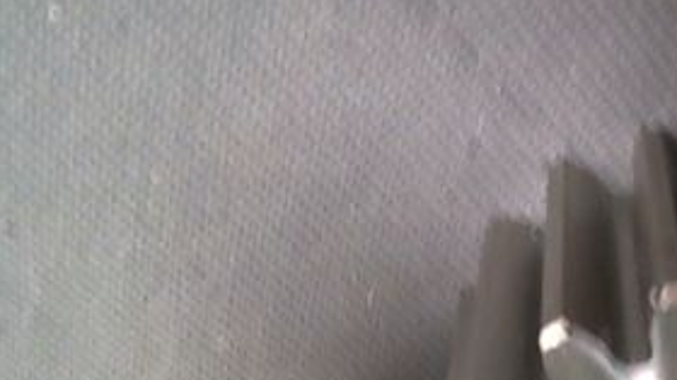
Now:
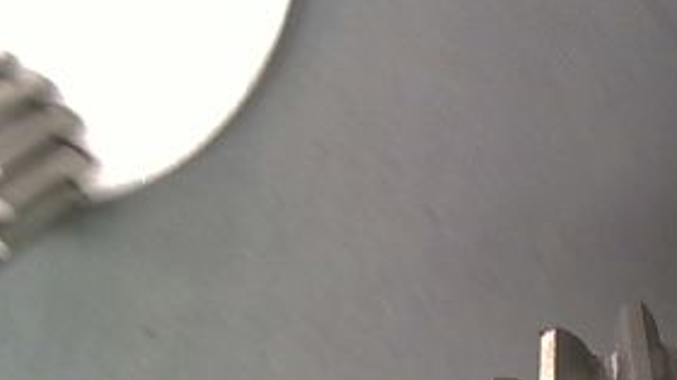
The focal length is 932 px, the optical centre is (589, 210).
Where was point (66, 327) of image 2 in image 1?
out of view
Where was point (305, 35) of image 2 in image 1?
out of view
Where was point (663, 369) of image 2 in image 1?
on the gripper
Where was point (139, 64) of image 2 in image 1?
out of view
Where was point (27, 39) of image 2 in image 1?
out of view
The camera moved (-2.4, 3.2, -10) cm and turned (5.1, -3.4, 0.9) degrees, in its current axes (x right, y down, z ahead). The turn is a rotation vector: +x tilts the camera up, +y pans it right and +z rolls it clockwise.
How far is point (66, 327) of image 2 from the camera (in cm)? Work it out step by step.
Match in image 1: out of view, so can't triangulate
Estimated depth ≈ 21.4 cm
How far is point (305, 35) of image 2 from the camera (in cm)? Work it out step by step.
Match in image 1: out of view, so can't triangulate
Estimated depth ≈ 18.4 cm
